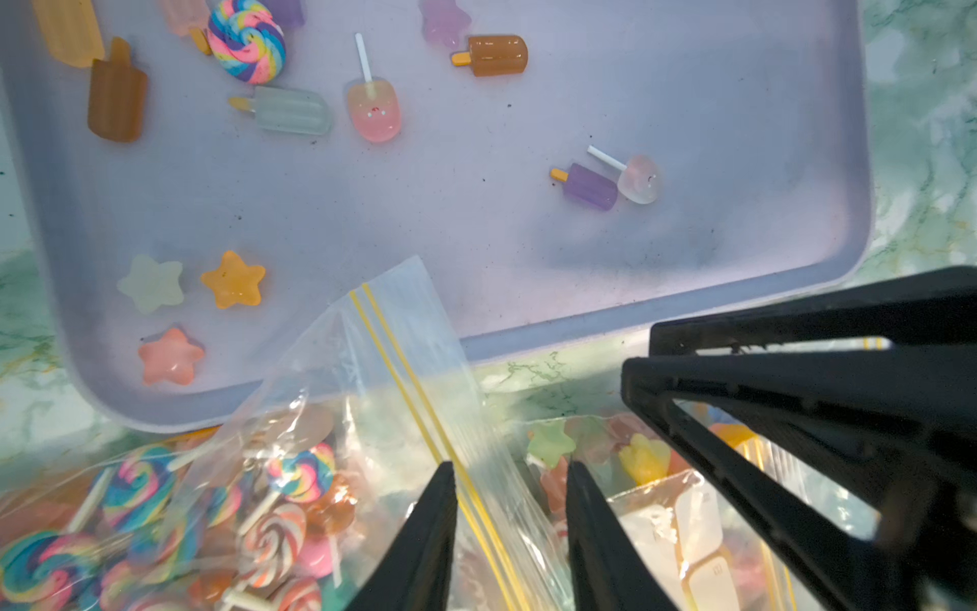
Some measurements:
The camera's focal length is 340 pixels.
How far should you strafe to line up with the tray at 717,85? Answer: 11.2 cm right
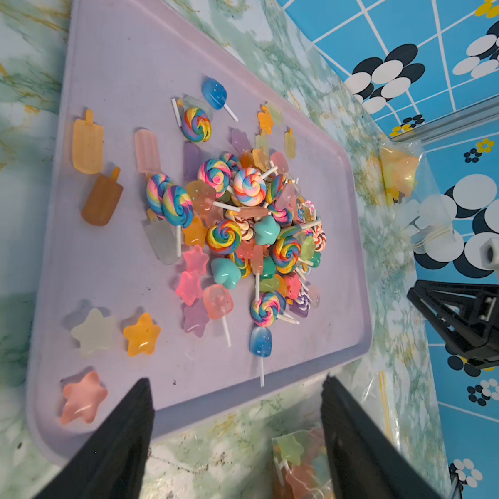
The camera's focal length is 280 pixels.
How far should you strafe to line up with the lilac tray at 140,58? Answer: 6.6 cm left
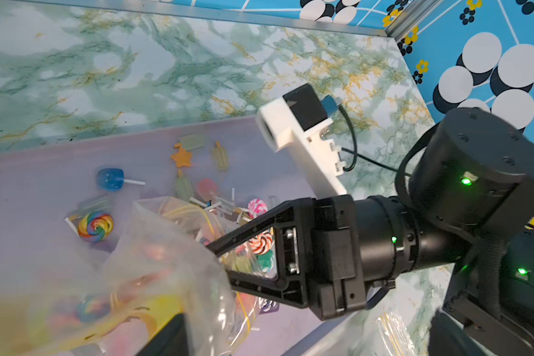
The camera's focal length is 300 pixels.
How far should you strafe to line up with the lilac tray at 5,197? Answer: 25.3 cm left
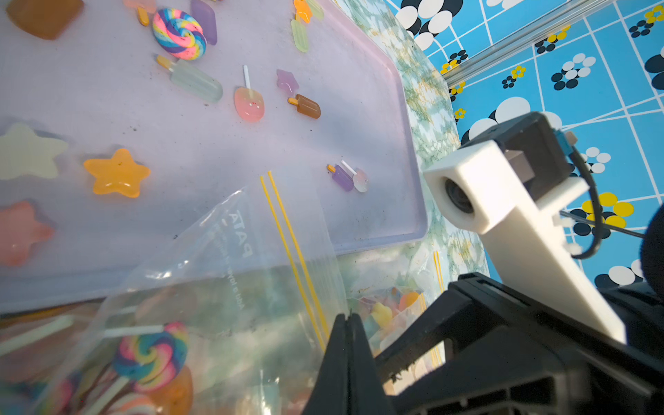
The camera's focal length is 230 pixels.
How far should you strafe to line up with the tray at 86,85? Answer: 12.4 cm left
